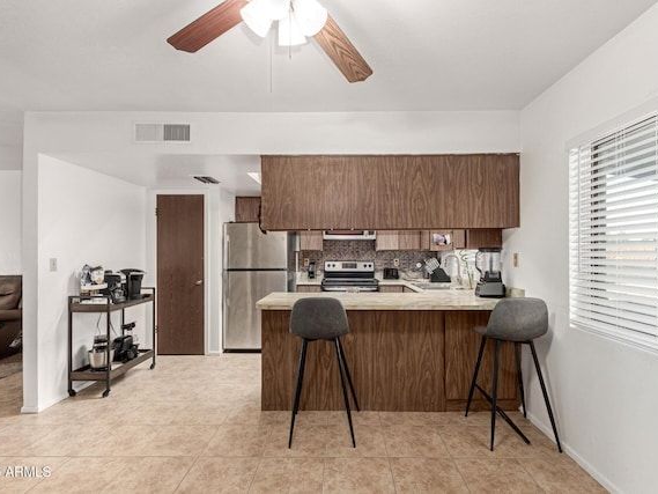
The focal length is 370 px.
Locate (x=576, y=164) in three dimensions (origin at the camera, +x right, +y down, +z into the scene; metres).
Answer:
(1.58, -0.52, 2.34)

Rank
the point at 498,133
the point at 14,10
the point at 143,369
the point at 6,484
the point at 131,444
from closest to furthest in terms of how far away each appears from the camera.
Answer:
the point at 14,10 → the point at 6,484 → the point at 131,444 → the point at 498,133 → the point at 143,369

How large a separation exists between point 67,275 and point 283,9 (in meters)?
3.16

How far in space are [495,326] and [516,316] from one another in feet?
0.49

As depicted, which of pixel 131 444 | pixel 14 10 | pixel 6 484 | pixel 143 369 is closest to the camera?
pixel 14 10

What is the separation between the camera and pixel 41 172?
10.3 ft

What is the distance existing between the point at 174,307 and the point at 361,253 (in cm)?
259

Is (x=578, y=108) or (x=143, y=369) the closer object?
(x=578, y=108)

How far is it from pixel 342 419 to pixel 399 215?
5.49ft

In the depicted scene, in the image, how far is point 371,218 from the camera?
3.09 metres

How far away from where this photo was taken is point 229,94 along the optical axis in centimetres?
273

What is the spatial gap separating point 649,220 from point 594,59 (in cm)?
100

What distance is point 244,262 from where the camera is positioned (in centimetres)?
482

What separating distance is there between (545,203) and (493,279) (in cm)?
81

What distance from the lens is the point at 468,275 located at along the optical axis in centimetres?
419

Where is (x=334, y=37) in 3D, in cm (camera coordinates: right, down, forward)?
(3, -88, 157)

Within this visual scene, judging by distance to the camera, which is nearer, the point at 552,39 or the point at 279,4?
the point at 279,4

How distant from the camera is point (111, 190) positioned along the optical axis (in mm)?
4100

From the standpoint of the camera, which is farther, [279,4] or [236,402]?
[236,402]

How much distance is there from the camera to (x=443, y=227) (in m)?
3.10

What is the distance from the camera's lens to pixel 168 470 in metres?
2.26

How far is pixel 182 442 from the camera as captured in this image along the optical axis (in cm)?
258

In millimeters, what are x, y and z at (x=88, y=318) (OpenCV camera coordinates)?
(-2354, 703, 3731)
